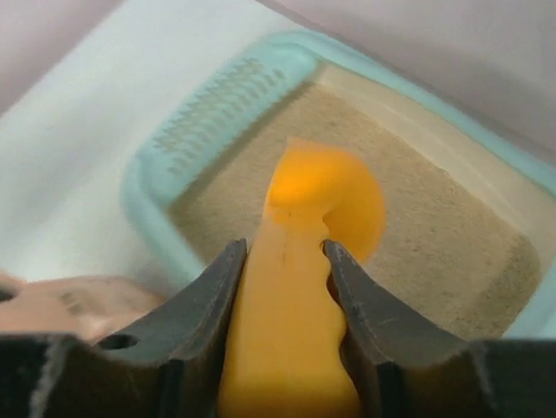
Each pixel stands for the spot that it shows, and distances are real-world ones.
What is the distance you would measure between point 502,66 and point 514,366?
544 mm

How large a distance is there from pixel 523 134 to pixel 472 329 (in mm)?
245

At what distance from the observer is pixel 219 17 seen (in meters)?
0.785

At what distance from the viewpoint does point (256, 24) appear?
0.760 meters

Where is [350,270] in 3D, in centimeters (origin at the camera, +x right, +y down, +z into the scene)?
(1.7, 1.5, 11.5)

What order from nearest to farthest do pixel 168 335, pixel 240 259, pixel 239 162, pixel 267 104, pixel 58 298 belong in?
pixel 168 335
pixel 240 259
pixel 58 298
pixel 267 104
pixel 239 162

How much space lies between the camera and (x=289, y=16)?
747 mm

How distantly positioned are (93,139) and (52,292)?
39.8 cm

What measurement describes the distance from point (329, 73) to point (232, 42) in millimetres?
223

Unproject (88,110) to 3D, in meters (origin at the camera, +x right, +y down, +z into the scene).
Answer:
(-0.306, -0.158, 0.779)

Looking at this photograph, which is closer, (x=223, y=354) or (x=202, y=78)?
(x=223, y=354)

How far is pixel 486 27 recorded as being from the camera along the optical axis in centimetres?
47.3

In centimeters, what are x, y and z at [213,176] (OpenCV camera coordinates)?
(-8.8, -4.5, 65.7)

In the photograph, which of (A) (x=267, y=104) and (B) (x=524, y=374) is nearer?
(B) (x=524, y=374)

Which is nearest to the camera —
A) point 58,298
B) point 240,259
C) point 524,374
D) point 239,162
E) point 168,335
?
point 524,374

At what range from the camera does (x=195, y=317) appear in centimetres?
8.9

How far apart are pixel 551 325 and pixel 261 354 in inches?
14.52

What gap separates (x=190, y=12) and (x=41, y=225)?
0.417 m

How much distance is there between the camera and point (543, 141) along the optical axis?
1.822ft

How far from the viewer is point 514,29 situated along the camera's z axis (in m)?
0.447

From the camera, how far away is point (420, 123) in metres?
0.551

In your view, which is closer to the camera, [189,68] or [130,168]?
[130,168]

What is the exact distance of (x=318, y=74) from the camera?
60.2cm
